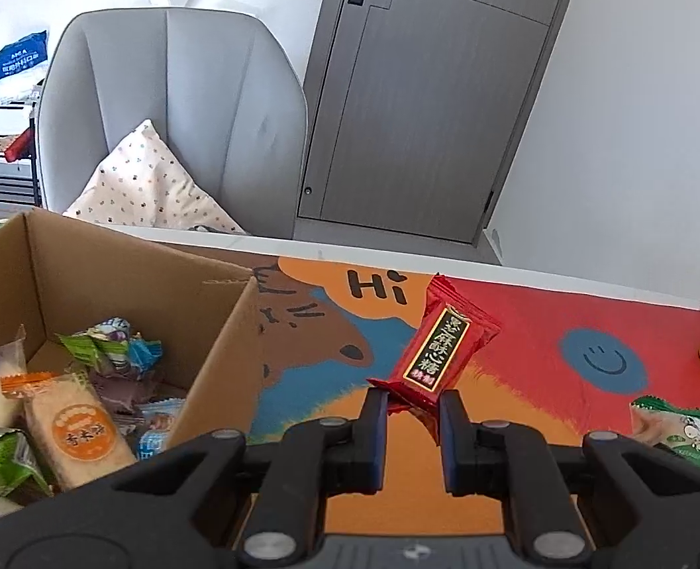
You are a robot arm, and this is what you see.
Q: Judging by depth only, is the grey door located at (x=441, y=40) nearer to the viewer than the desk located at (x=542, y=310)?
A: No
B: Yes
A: A
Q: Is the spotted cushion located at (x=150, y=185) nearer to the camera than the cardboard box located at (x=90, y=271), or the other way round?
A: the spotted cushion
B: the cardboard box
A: B
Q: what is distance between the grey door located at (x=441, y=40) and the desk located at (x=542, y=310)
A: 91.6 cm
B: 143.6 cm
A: B
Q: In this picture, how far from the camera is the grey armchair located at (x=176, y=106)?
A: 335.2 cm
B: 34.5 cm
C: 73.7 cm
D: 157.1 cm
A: C
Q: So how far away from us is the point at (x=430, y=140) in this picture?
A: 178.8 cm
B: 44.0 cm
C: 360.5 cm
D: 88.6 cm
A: A
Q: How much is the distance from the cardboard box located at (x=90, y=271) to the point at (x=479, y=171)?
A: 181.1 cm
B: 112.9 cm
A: A
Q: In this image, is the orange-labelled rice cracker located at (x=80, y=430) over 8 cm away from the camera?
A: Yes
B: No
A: A
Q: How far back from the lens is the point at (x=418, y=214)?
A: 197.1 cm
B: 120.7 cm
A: A
